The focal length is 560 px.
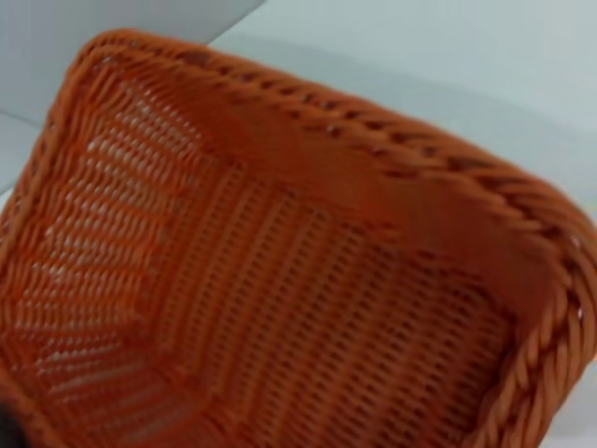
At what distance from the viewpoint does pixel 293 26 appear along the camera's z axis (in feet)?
1.317

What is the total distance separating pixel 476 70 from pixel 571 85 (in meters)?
0.052

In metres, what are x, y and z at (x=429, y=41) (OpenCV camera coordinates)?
(0.075, -0.111, 0.342)

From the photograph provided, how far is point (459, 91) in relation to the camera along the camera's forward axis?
326 millimetres

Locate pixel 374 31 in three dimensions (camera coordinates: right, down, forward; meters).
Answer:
(0.045, -0.125, 0.365)

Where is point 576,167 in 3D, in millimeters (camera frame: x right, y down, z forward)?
(136, -29, 285)

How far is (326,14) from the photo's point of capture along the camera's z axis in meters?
0.388

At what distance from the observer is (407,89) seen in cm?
34.5

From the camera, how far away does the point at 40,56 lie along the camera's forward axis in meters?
0.403

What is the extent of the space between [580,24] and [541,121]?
0.054 meters

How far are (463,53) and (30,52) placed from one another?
29.2 centimetres

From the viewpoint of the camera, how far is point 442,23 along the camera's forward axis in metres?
0.340

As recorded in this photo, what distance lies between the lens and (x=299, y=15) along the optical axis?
1.311ft

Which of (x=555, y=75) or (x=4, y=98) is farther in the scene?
(x=4, y=98)

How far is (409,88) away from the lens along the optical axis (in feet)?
1.128

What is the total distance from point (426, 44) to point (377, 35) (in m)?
0.036

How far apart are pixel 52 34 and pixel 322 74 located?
0.610ft

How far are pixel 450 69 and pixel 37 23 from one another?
0.269 metres

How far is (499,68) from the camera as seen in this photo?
0.316m
